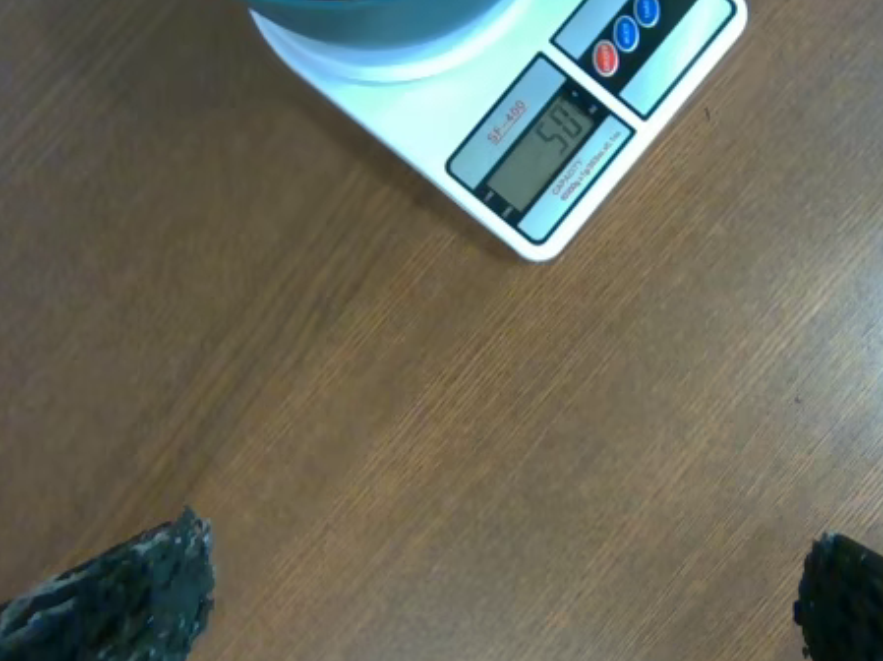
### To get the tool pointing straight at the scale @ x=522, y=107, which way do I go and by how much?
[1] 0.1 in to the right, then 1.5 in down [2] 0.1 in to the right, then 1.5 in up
[2]

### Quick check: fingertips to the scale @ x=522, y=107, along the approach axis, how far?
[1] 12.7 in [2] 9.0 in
[2]

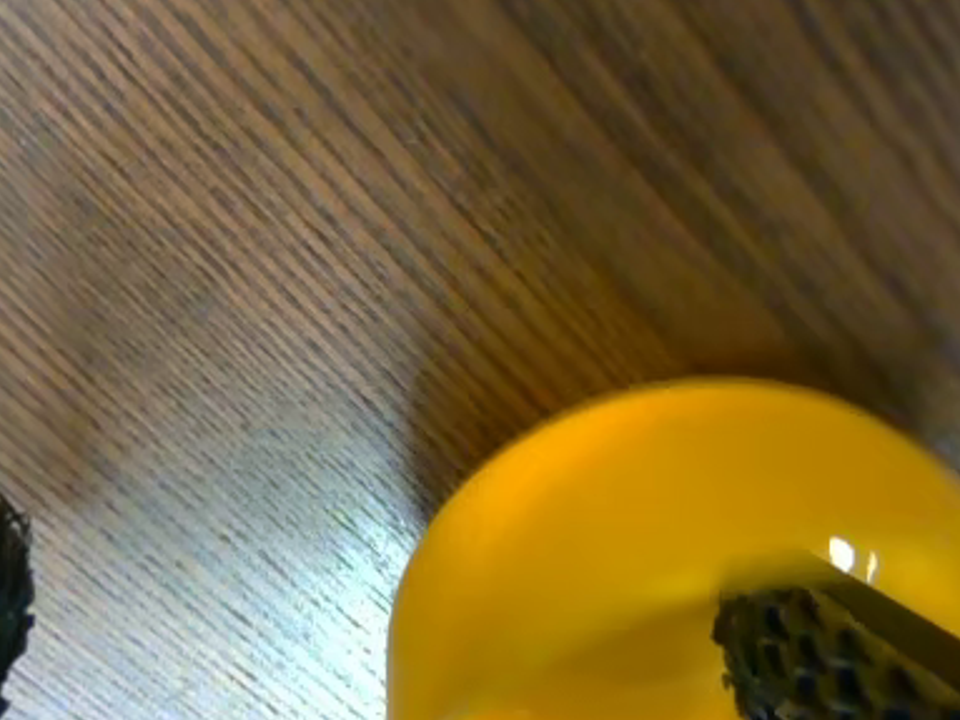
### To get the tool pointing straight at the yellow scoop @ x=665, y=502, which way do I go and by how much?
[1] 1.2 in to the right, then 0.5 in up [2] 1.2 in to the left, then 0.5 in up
[1]

